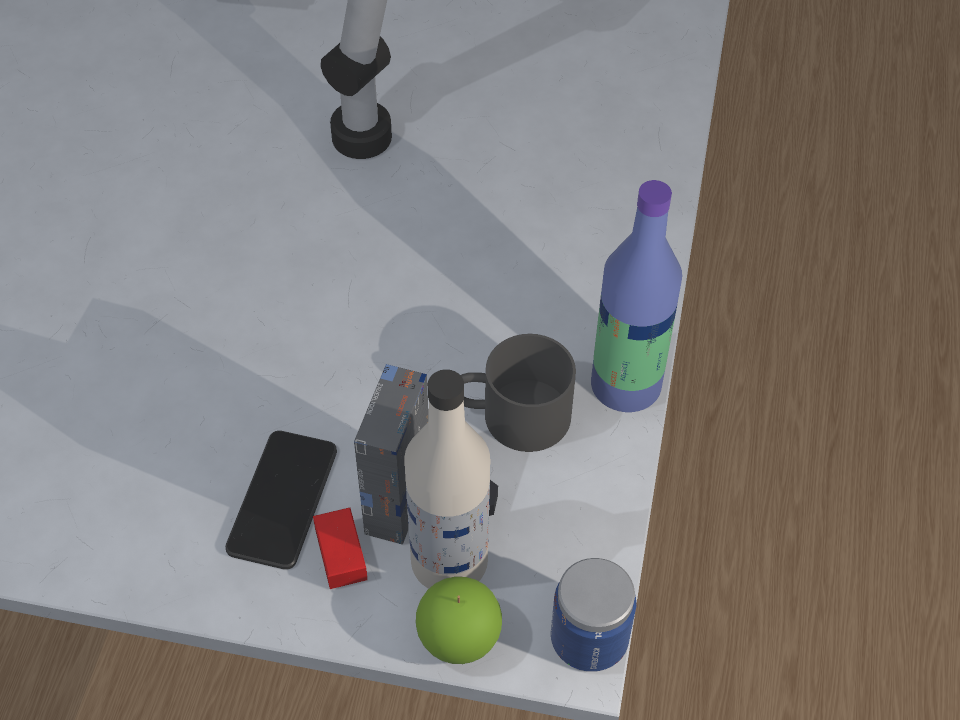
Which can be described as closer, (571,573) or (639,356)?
(571,573)

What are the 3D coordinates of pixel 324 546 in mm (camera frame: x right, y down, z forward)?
(-151, 181, 1439)

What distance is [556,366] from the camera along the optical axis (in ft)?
5.07

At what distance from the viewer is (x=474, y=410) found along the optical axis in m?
1.57

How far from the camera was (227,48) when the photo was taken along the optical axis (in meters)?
1.89

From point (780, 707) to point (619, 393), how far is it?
3.103 feet

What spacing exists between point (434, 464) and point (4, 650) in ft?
4.32

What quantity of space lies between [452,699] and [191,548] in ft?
3.00

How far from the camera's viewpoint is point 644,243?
138.1 cm

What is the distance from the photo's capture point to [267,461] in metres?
1.52

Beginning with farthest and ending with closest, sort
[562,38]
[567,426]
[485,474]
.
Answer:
[562,38], [567,426], [485,474]

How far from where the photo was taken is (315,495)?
4.906 ft

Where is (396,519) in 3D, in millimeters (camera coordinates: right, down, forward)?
(-81, 154, 1434)

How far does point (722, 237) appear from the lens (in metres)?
2.84

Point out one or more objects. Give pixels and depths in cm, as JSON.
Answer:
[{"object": "block", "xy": [340, 548], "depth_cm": 143.7}, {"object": "bottle", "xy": [637, 308], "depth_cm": 142.4}]

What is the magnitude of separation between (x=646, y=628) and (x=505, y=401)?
0.99 m

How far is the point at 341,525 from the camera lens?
1.45m

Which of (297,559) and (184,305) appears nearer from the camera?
(297,559)
